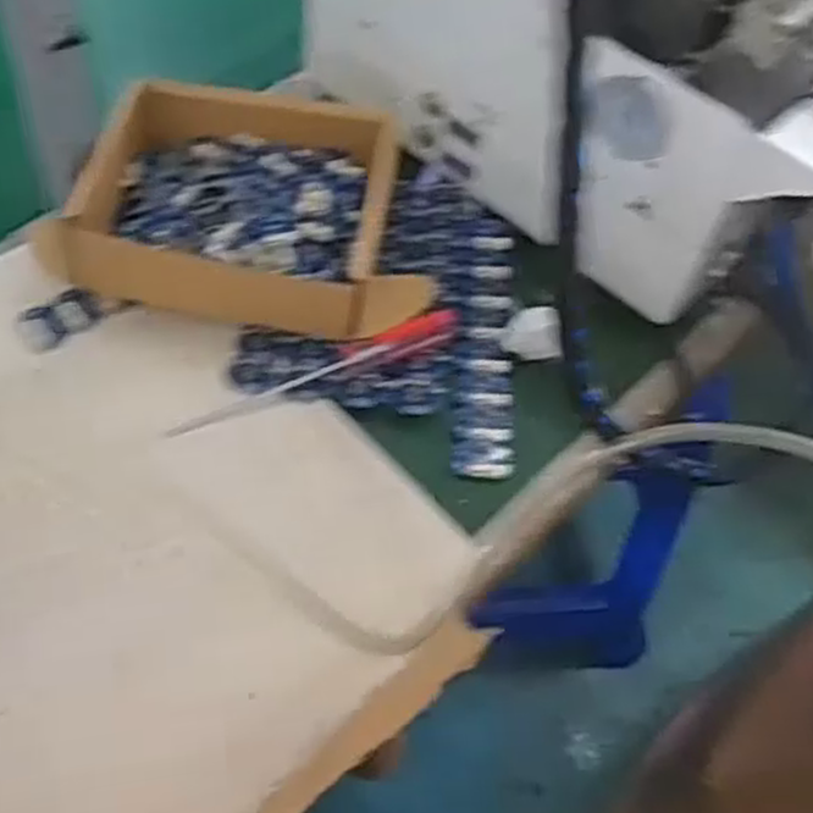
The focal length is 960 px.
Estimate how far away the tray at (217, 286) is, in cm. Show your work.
Edge pixels: (33, 232), (432, 286)
Real span across the line of sight ≈ 23.8 cm
Apparent span = sqrt((432 - 33)^2 + (286 - 232)^2) = 403 px
Distance from the camera = focal length * real span / apparent span = 960 * 23.8 / 403 = 56.7 cm
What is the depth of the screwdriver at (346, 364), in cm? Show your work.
Edge pixels: (168, 437), (455, 314)
Real span across the line of sight ≈ 16.7 cm
Apparent span = sqrt((455 - 168)^2 + (437 - 314)^2) = 312 px
Distance from the camera = focal length * real span / apparent span = 960 * 16.7 / 312 = 51.4 cm
